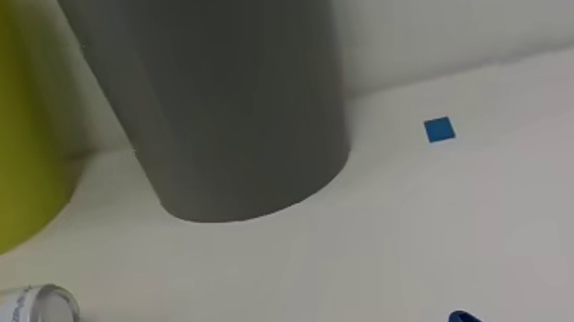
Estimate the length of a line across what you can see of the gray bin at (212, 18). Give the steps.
Actual span ≈ 16.2 cm
Edges: (99, 82), (329, 5)
Span in pixels = sqrt((329 - 99)^2 + (82 - 5)^2) = 243 px
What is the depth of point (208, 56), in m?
0.389
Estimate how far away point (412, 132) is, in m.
0.485
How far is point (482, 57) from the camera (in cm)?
55.9
